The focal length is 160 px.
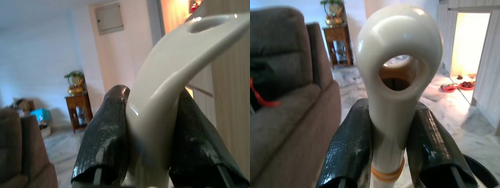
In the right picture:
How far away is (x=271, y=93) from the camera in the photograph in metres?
0.780

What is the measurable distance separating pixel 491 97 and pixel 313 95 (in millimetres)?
1196

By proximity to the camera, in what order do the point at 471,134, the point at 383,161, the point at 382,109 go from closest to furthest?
1. the point at 382,109
2. the point at 383,161
3. the point at 471,134

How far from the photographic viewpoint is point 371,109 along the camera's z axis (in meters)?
0.069

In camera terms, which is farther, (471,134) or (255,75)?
(471,134)

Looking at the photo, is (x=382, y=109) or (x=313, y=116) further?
(x=313, y=116)

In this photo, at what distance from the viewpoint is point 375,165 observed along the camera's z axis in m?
0.095

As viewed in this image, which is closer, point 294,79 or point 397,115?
point 397,115

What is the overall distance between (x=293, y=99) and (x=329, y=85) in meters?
0.314

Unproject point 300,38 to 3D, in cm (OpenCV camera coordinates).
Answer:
(-38.3, -27.6, 80.9)

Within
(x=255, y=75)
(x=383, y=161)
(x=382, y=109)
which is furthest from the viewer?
(x=255, y=75)

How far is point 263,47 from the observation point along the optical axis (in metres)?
0.775

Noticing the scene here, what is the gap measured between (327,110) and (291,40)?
421mm

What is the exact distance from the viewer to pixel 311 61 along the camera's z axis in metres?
0.896

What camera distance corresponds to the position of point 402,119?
6.7cm

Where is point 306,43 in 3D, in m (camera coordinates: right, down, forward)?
(-0.365, -0.264, 0.839)

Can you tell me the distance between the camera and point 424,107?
0.084m

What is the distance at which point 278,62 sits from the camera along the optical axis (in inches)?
30.87

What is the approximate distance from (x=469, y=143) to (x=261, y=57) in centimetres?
134.1

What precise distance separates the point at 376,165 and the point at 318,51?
94.2 cm

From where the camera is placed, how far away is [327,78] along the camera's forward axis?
3.359 ft

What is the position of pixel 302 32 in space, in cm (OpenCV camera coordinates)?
(-37.7, -31.1, 81.6)

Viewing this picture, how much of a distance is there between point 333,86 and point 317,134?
0.353 metres
